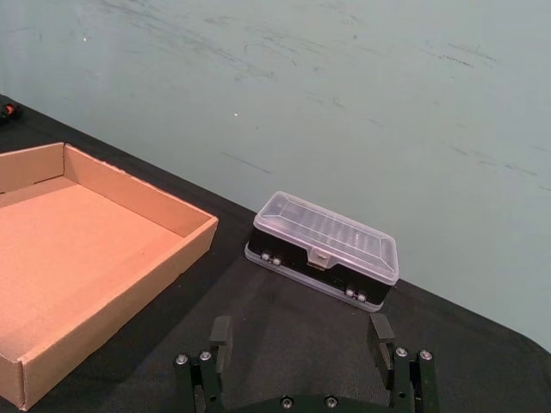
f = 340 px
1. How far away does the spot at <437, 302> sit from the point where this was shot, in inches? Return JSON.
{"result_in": 15.8}
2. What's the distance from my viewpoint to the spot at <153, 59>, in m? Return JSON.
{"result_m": 0.714}
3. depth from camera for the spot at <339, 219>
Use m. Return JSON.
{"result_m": 0.393}
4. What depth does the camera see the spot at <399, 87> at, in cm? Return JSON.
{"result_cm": 57.7}
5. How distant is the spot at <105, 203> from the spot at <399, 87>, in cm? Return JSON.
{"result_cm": 49.3}
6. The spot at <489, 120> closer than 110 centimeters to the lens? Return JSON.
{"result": true}
